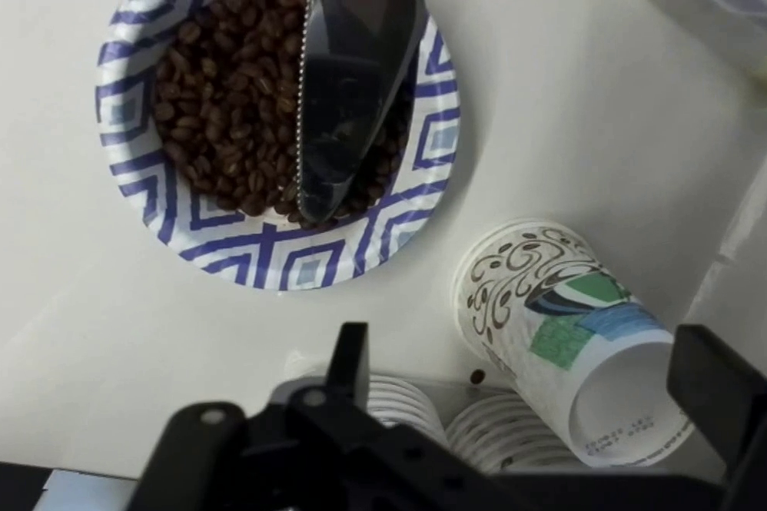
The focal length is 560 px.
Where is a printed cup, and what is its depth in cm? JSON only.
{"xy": [552, 321], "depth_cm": 23.5}
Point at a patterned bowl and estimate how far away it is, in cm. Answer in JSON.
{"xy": [255, 250], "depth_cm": 26.4}
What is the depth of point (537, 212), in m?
0.313
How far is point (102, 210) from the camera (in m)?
0.268
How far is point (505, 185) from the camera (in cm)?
30.3
